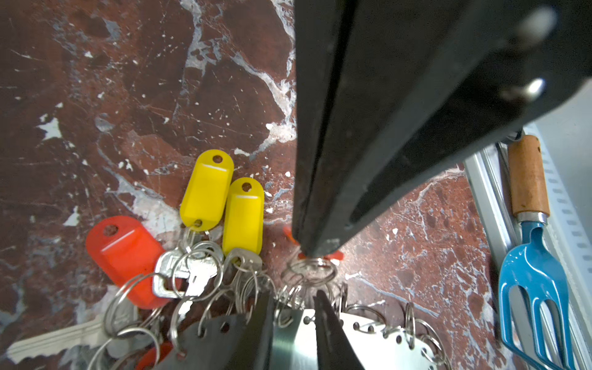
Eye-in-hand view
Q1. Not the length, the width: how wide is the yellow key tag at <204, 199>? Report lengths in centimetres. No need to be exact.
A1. 2 cm.

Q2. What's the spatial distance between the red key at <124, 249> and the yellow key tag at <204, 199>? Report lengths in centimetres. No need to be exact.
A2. 4 cm.

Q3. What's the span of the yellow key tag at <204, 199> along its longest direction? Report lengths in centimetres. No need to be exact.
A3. 5 cm.

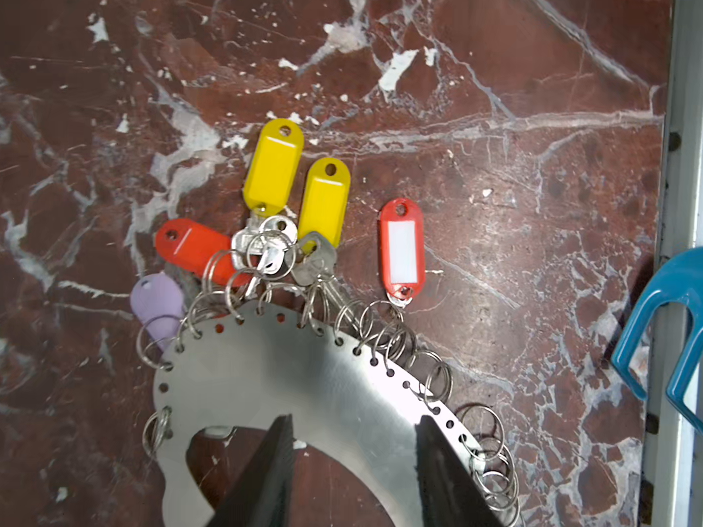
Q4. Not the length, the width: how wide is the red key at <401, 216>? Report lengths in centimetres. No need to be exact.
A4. 2 cm.

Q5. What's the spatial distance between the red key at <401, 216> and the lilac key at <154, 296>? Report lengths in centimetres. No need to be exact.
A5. 13 cm.

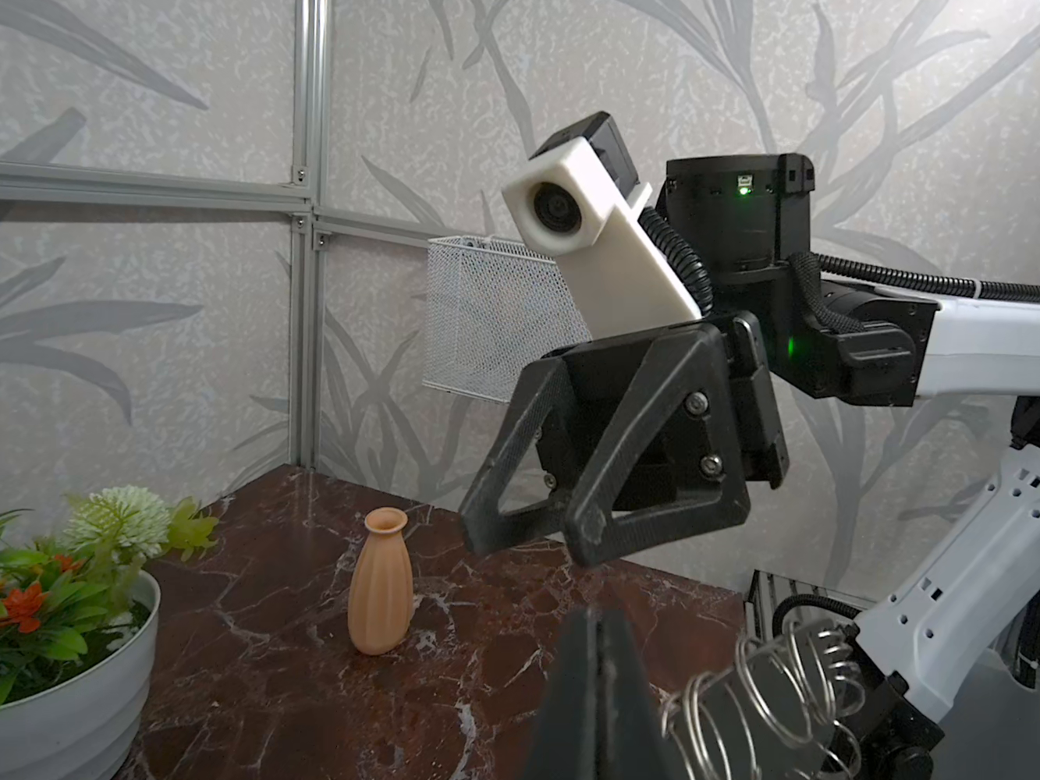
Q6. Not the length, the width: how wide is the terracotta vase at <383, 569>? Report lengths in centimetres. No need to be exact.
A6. 5 cm.

